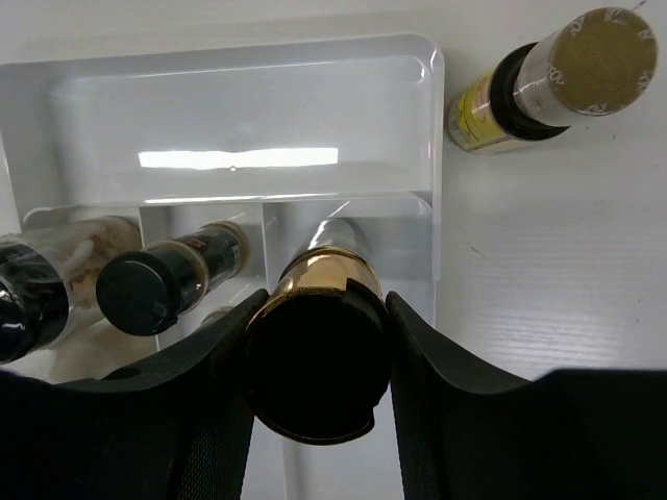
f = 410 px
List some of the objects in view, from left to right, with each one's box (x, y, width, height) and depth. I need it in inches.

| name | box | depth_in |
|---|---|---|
| clear spice jar | [0, 217, 141, 145] | 8.0 |
| white plastic tray | [0, 34, 444, 464] | 10.6 |
| small black spice jar | [97, 222, 152, 114] | 7.2 |
| clear spice jar | [245, 219, 146, 226] | 4.2 |

